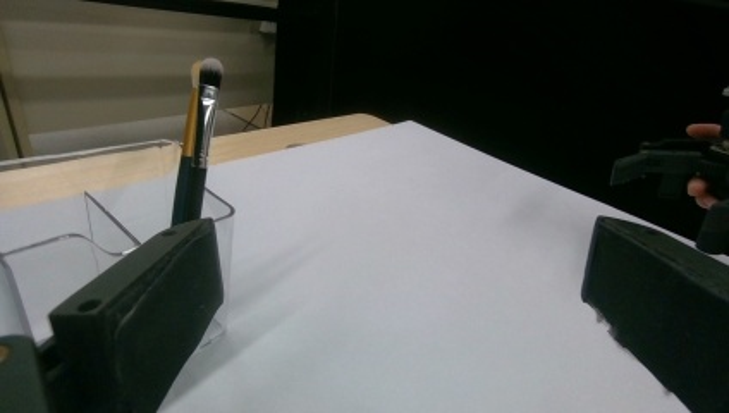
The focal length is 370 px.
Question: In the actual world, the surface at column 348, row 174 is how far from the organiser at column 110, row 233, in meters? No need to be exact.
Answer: 0.30 meters

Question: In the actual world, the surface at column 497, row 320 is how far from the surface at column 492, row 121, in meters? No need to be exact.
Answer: 0.98 meters

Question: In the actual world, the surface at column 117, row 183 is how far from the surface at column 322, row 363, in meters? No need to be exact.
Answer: 0.15 meters

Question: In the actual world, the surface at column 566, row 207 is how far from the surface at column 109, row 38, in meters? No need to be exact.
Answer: 1.45 meters

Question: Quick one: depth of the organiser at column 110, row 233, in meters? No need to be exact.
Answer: 0.16 meters

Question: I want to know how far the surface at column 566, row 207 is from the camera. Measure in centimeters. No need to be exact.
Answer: 50 centimeters

